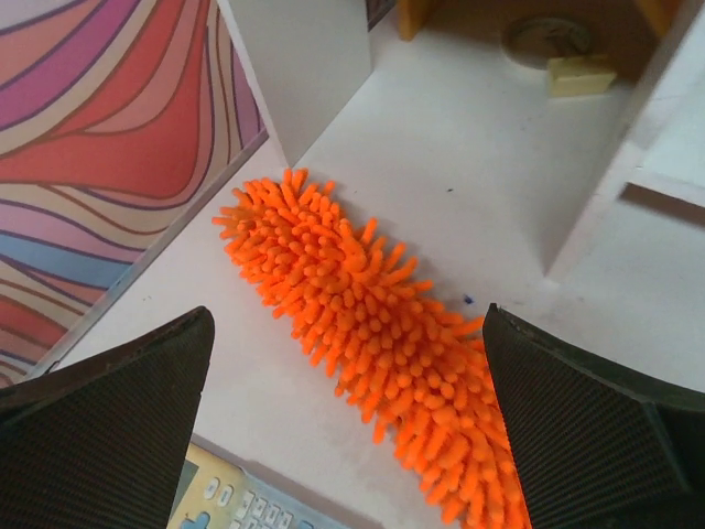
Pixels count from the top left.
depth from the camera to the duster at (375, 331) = 26.4 centimeters
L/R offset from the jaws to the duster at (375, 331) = right: 1.6 centimeters
